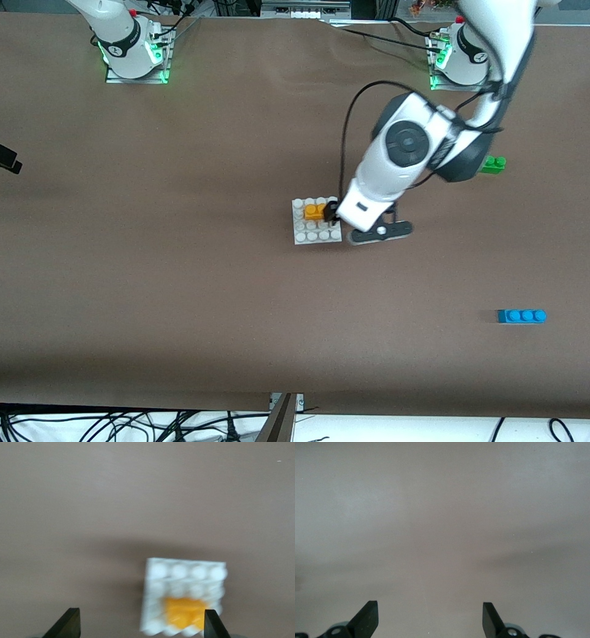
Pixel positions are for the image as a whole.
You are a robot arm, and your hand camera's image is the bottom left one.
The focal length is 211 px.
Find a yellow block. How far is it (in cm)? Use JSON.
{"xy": [184, 611], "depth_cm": 33.4}
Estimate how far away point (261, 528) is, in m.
0.362
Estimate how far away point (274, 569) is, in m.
0.377
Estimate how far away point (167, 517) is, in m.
0.343
